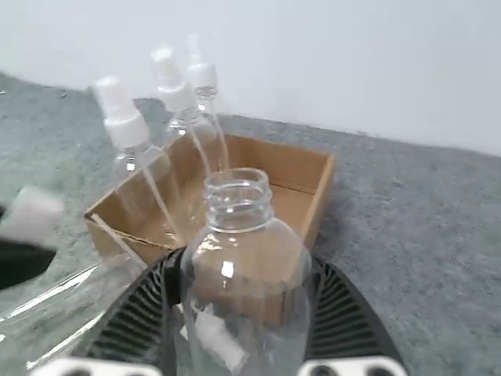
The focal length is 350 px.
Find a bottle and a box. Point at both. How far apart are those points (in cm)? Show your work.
Bottle: pixel (247, 287), depth: about 10.6 cm
Box: pixel (300, 172), depth: about 34.9 cm
Gap in the image plane: about 6.4 cm
Depth gap = 34.9 - 10.6 = 24.3 cm
Total distance = sqrt(gap in the image plane^2 + depth gap^2) = sqrt(6.4^2 + 24.3^2) = 25.1 cm
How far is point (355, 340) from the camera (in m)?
0.083
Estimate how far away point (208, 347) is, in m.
0.112
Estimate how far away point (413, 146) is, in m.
0.439
